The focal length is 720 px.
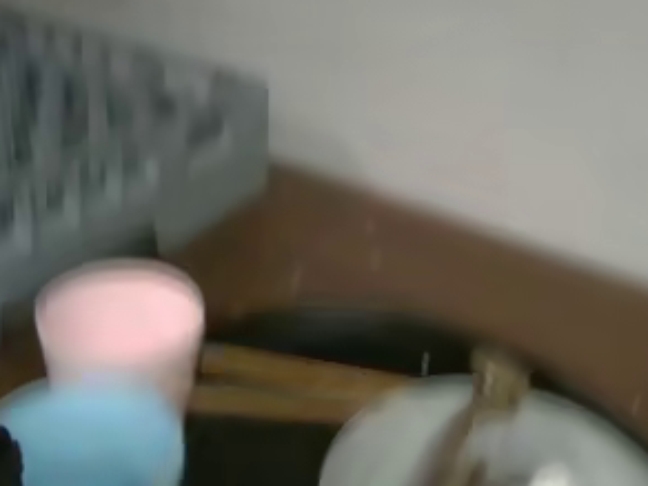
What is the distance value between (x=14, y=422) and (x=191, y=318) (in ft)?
0.329

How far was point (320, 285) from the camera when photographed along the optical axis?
56.4cm

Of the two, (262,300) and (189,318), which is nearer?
(189,318)

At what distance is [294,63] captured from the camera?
72.7 cm

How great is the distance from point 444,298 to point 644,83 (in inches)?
9.50

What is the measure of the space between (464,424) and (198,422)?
15.2 centimetres

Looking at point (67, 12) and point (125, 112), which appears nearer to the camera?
point (125, 112)

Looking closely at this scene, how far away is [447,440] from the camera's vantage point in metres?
0.414

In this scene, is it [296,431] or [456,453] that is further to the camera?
[296,431]

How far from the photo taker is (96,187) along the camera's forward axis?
1.669 feet

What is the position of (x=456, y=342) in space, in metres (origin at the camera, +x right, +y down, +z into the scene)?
(0.091, 0.068, 0.497)

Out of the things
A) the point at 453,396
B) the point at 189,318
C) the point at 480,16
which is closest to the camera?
the point at 189,318

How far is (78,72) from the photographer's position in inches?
29.77

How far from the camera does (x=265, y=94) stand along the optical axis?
0.657 m

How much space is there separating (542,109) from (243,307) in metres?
0.313

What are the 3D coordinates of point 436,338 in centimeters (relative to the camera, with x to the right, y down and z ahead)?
(7.8, 6.6, 50.0)

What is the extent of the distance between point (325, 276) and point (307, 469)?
0.669ft

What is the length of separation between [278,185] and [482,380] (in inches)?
13.76

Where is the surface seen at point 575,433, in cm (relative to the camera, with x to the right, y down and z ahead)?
(14.8, 11.2, 42.2)

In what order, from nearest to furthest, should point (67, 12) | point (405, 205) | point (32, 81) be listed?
1. point (405, 205)
2. point (32, 81)
3. point (67, 12)

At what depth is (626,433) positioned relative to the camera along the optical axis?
0.425m

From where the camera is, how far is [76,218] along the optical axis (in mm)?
490

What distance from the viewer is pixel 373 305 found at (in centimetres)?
54.9
